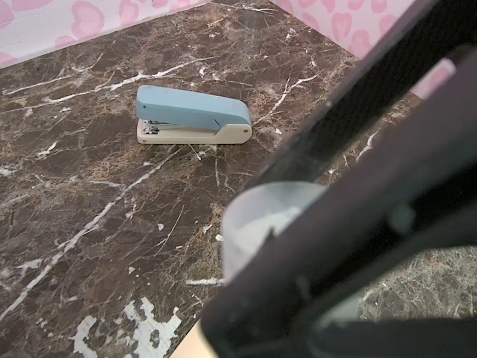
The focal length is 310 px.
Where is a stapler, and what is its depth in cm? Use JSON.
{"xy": [180, 117], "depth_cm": 40.1}
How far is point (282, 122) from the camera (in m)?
0.50
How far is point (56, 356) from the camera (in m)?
0.27
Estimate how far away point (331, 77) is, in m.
0.60
